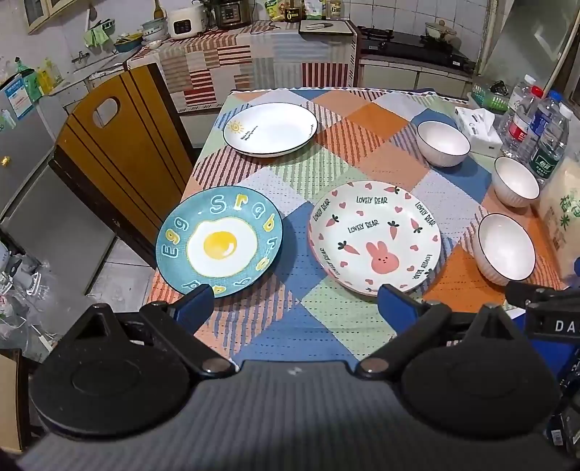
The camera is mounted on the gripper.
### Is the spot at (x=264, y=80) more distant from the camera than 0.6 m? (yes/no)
yes

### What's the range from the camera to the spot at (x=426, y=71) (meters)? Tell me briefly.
Depth: 1.23 m.

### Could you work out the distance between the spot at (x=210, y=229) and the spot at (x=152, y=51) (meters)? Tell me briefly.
Close to 1.48 m.

